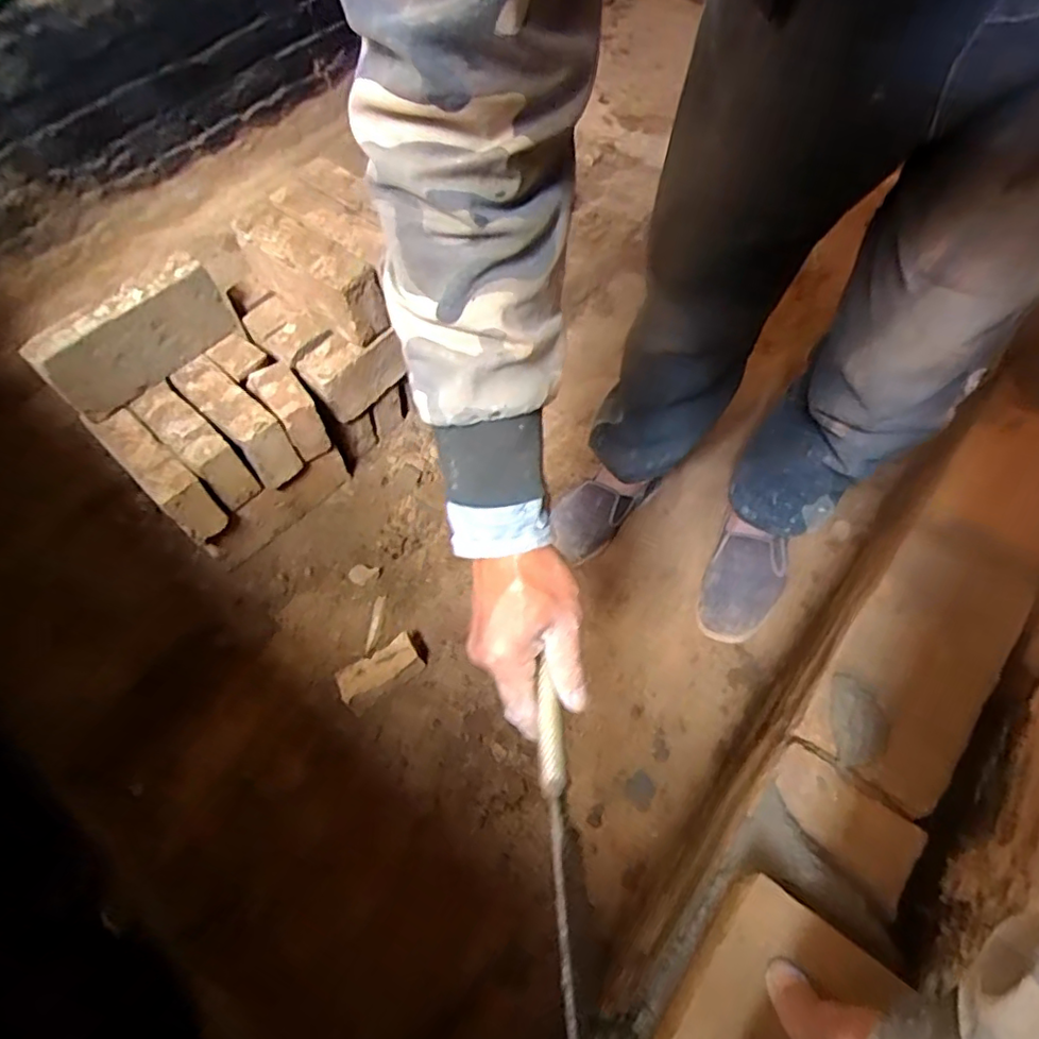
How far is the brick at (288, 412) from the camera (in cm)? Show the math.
Edges: (260, 369), (327, 453)
Physical size: about 15.5 cm
Size in pixels = sqrt((327 - 260)^2 + (453 - 369)^2) = 107 px
Focal length: about 640 px
Depth = focal length * physical size / size in pixels = 640 * 15.5 / 107 = 92.7 cm
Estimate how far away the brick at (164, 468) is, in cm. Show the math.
Edges: (104, 419), (220, 535)
Physical size: about 22.3 cm
Size in pixels = sqrt((220 - 104)^2 + (535 - 419)^2) = 164 px
Depth = focal length * physical size / size in pixels = 640 * 22.3 / 164 = 87.0 cm
